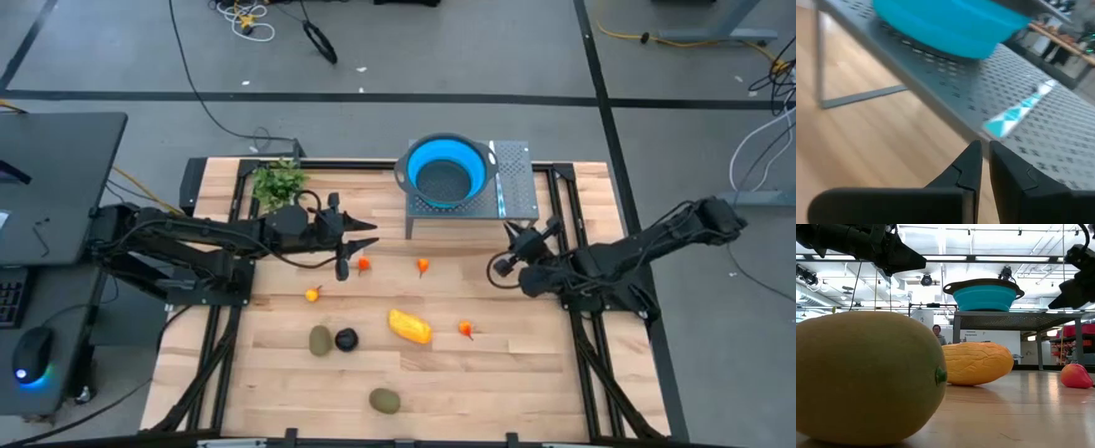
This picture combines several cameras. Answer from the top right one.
The along-axis distance from the fingertips to the pale striped strip at (1018, 115) works out to 7 cm.
Taken left-right from the claw, the pale striped strip at (1018, 115) is located 3 cm right.
